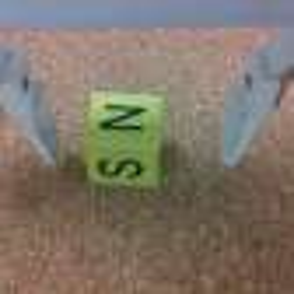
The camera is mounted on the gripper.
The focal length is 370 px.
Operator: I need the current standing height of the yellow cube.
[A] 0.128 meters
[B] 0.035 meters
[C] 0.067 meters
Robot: [B]
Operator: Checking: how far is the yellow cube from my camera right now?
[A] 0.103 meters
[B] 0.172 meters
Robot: [B]
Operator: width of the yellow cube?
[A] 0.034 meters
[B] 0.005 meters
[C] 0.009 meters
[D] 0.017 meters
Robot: [A]
